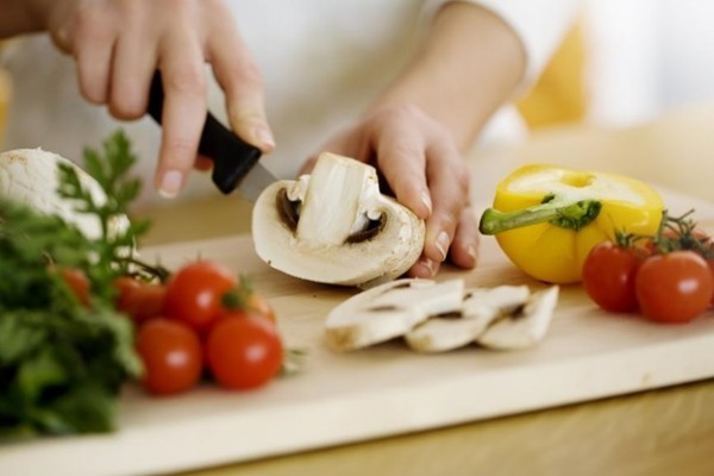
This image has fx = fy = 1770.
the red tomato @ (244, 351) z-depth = 71 cm
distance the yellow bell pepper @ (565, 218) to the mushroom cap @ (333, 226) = 11 cm
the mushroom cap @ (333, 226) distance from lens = 87 cm
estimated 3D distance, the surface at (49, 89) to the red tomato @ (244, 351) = 50 cm
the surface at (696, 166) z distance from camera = 117 cm
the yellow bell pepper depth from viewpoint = 86 cm
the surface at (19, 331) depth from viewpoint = 70 cm
